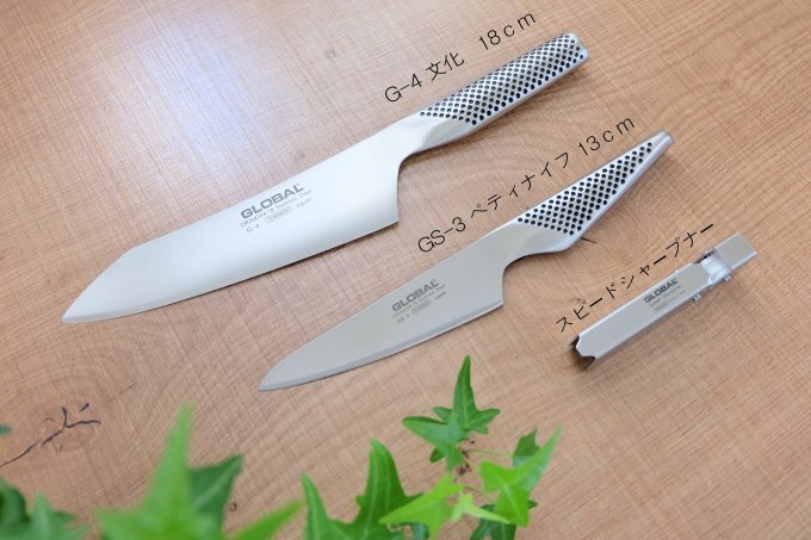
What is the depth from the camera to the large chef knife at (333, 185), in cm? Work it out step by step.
Opposite edges: (62, 320), (587, 59)
Real size across the view ≈ 30.4 cm
Apparent size = √((587 − 62)² + (320 − 59)²) = 586 px
Focal length ≈ 790 px
Distance from the camera = focal length × real size / apparent size = 790 × 30.4 / 586 = 41.0 cm
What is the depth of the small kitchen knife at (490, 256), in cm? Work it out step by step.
Opposite edges: (262, 388), (671, 140)
Real size across the view ≈ 24.0 cm
Apparent size = √((671 − 262)² + (388 − 140)²) = 478 px
Distance from the camera = focal length × real size / apparent size = 790 × 24.0 / 478 = 39.7 cm
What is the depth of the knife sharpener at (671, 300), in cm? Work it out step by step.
Opposite edges: (577, 355), (750, 245)
Real size across the view ≈ 10.0 cm
Apparent size = √((750 − 577)² + (355 − 245)²) = 205 px
Distance from the camera = focal length × real size / apparent size = 790 × 10.0 / 205 = 38.5 cm
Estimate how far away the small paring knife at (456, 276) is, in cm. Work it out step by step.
Opposite edges: (262, 389), (671, 142)
Real size across the view ≈ 23.9 cm
Apparent size = √((671 − 262)² + (389 − 142)²) = 478 px
Distance from the camera = focal length × real size / apparent size = 790 × 23.9 / 478 = 39.5 cm
